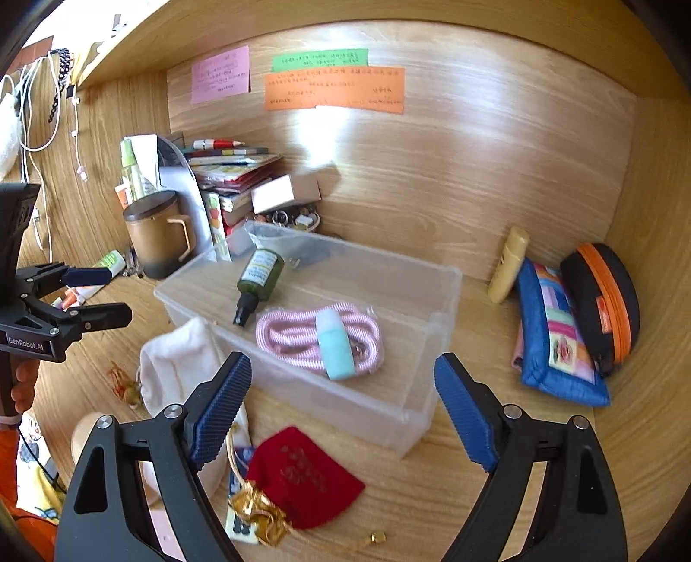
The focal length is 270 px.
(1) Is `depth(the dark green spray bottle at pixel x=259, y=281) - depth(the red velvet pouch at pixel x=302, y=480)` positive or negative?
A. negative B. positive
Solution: B.
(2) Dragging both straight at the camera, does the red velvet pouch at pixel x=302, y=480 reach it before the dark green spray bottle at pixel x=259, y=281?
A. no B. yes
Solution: B.
